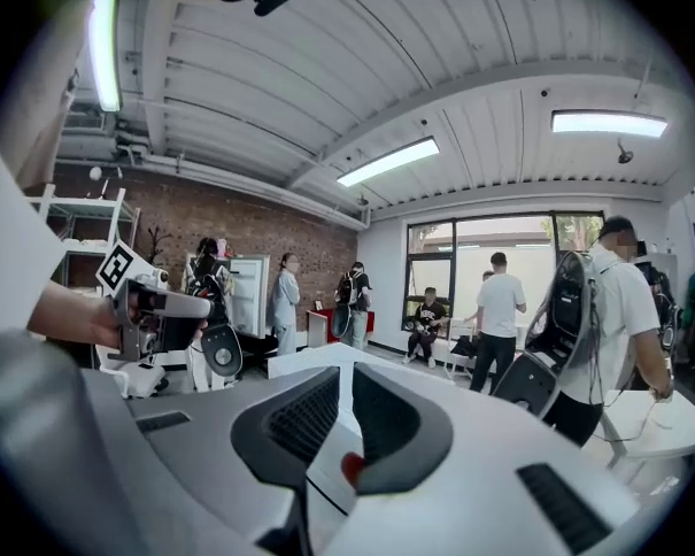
The depth of the surface at [479, 370] is 1.54 metres.
The surface at [280, 242] is at a depth of 2.80 metres.
In camera coordinates, the surface at [455, 273] has a depth of 2.83 metres.
distance from the surface at [438, 350] to the surface at [455, 273] is roughly 1.37 metres
Taking depth into account, the surface at [309, 269] and the surface at [479, 370] are 2.99 metres apart.
